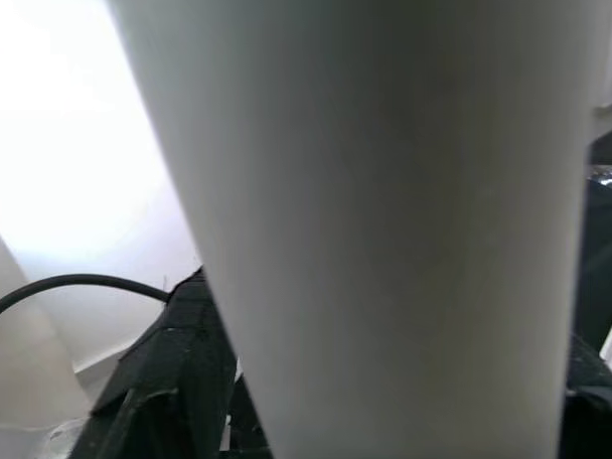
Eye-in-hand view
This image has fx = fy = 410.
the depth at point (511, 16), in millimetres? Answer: 38 millimeters
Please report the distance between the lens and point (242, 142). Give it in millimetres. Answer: 48 millimeters
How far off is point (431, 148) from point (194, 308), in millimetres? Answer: 49 millimeters
